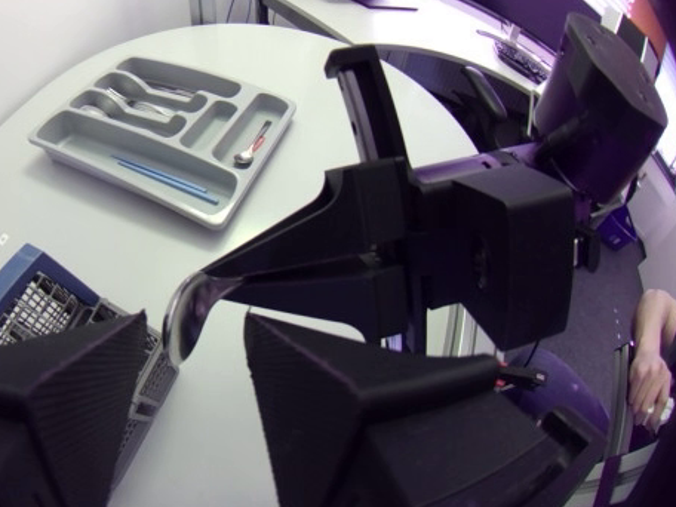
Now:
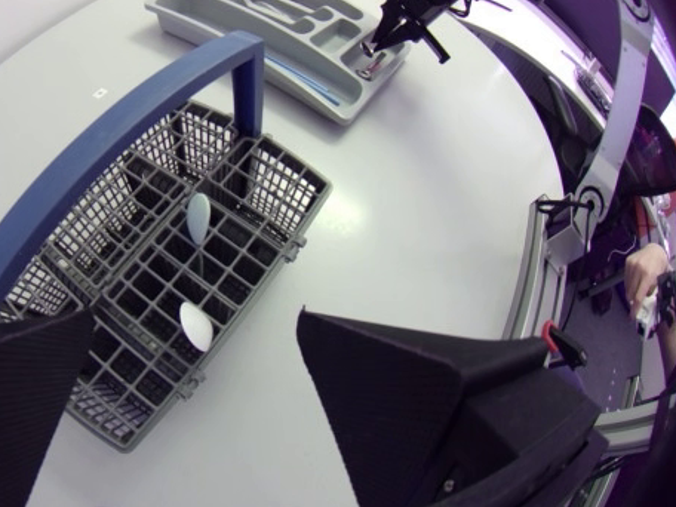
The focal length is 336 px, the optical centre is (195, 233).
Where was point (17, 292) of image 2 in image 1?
out of view
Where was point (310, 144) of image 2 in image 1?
[188, 256]
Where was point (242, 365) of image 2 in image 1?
[150, 476]
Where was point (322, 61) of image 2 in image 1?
[194, 161]
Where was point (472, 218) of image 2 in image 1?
hidden
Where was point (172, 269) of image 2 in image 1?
hidden
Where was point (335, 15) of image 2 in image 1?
[210, 99]
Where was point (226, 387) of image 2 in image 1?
[140, 495]
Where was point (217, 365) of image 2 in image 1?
[129, 478]
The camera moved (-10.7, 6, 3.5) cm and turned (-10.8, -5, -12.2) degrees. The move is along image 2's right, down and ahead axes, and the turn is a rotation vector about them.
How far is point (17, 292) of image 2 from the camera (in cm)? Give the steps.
In image 1: out of view, so can't triangulate
Estimated depth ≈ 19.7 cm
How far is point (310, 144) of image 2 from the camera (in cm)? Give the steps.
In image 1: (188, 256)
Lens distortion: too large to triangulate
Estimated depth ≈ 37.4 cm
